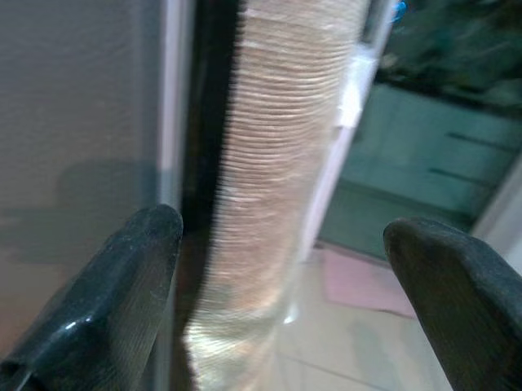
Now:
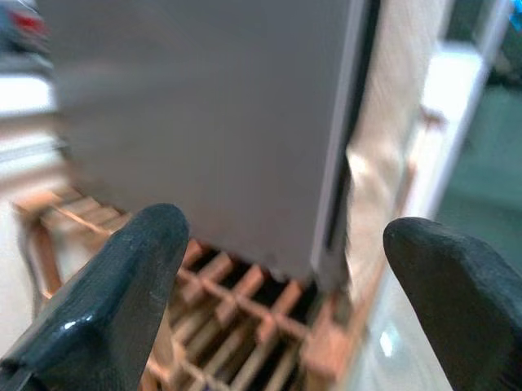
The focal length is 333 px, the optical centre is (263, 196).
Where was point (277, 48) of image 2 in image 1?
out of view
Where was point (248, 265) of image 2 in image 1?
out of view
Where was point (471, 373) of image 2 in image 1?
on the gripper
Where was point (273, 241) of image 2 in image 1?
out of view
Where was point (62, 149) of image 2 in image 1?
out of view
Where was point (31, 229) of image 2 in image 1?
out of view
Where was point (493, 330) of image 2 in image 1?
on the gripper
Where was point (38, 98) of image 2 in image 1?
out of view
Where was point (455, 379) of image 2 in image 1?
on the gripper
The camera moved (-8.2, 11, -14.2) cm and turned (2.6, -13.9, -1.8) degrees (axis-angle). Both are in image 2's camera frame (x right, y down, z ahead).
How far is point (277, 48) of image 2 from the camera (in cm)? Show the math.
Same point in image 1: out of view, so can't triangulate
Depth by eye ≈ 26.9 cm
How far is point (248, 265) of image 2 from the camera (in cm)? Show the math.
Same point in image 1: out of view, so can't triangulate
Depth by eye ≈ 40.9 cm
